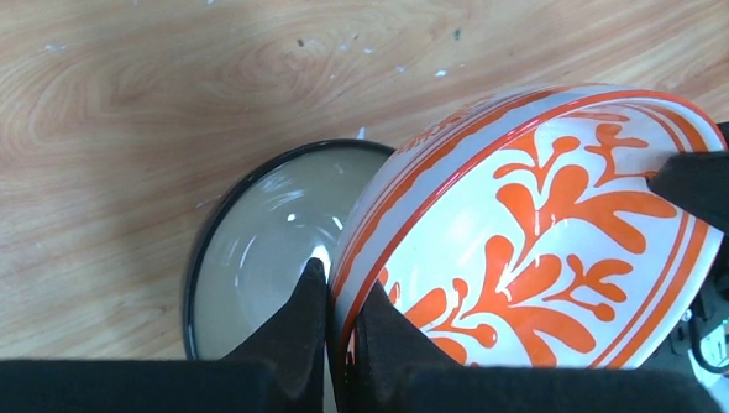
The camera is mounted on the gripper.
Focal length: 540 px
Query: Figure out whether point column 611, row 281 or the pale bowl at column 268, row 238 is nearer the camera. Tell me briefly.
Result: Going with point column 611, row 281.
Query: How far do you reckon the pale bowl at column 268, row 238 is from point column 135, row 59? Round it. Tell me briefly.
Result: About 4 inches apart.
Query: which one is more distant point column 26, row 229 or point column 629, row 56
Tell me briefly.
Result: The more distant is point column 629, row 56.
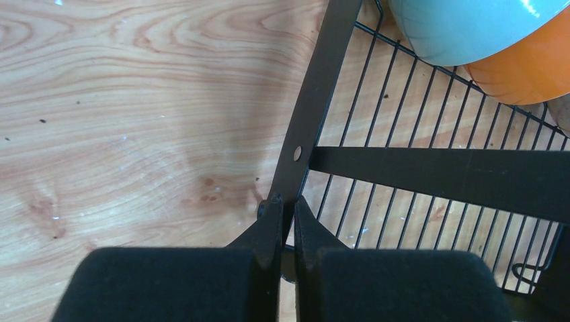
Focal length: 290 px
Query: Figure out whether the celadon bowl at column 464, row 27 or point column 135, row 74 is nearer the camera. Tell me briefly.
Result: Going with the celadon bowl at column 464, row 27.
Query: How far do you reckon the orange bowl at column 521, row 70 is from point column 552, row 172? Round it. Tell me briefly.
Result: About 5 inches apart.
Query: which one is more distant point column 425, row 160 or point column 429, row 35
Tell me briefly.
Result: The more distant is point column 429, row 35.
